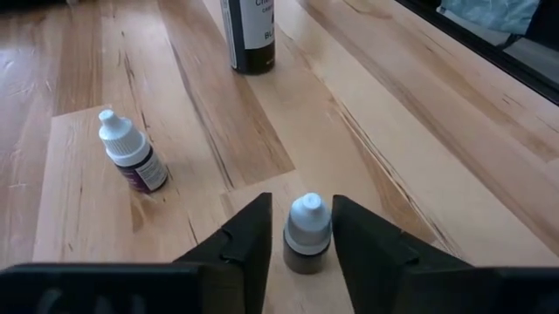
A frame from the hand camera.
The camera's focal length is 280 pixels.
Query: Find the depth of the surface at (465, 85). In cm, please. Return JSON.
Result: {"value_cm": 20.1}
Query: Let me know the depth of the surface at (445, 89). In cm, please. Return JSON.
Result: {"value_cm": 19.8}
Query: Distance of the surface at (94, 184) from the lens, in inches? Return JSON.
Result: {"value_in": 6.0}
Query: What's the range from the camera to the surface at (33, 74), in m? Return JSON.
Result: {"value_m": 0.216}
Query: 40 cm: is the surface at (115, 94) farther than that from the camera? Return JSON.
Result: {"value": false}
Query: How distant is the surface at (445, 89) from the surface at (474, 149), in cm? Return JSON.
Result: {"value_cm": 5.6}
